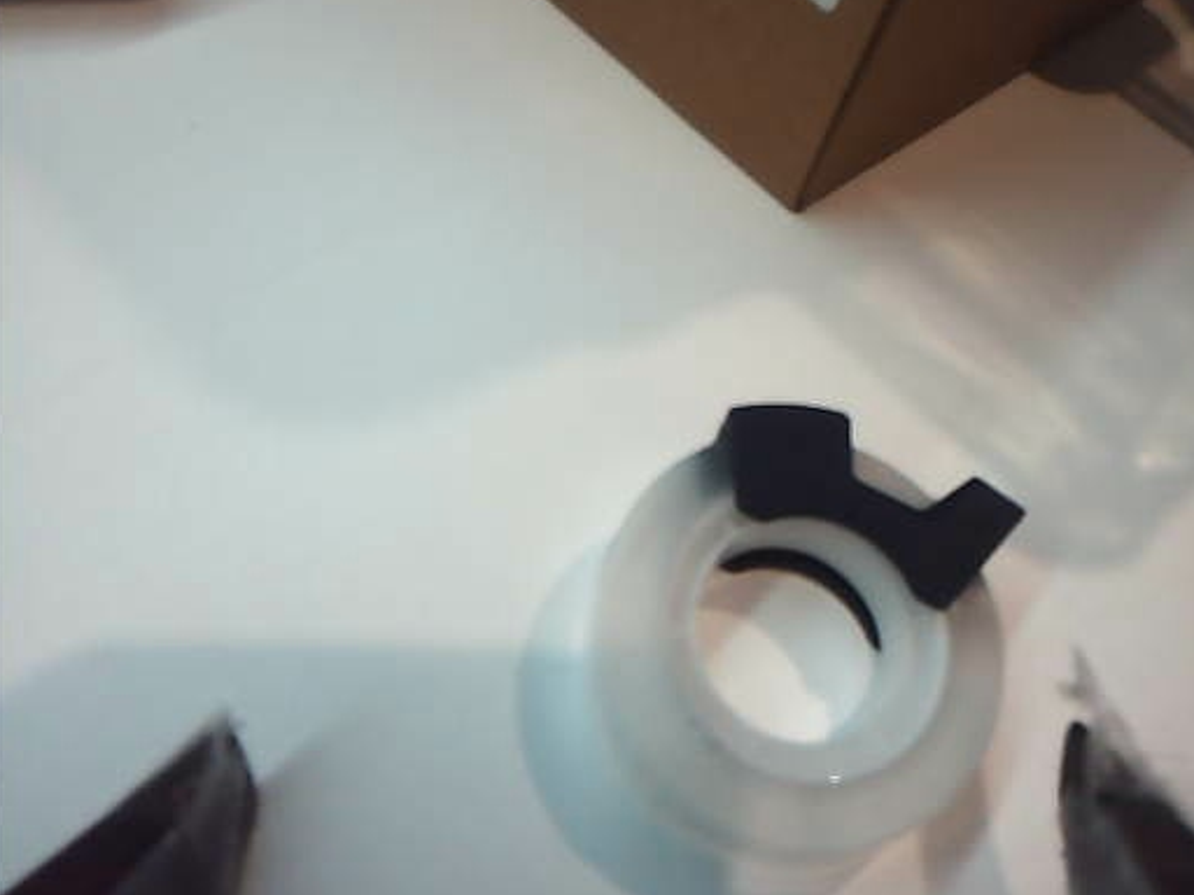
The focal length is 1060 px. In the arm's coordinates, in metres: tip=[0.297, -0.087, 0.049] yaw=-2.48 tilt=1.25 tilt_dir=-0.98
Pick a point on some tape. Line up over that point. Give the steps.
Tape: pixel (789, 658)
Going straight down, the gripper lands at: (606, 856)
Offset right in the picture ≈ 0.020 m
Offset up in the picture ≈ 0.026 m
Picture right, in the arm's axes = (cos(yaw), sin(yaw)) = (cos(-2.48), sin(-2.48)) = (-0.789, -0.614)
Picture up, in the arm's axes = (-sin(yaw), cos(yaw)) = (0.614, -0.789)
Move = offset right * picture right + offset up * picture up = 0.020 * (-0.789, -0.614) + 0.026 * (0.614, -0.789) = (0.000, -0.033) m
Goal = tip + move = (0.297, -0.087) + (0.000, -0.033) = (0.297, -0.120) m
Distance to move = sqrt(0.000^2 + (-0.033)^2) = 0.033 m
Lined up to begin with (within 0.02 m)? 0.033 >= 0.02, so no
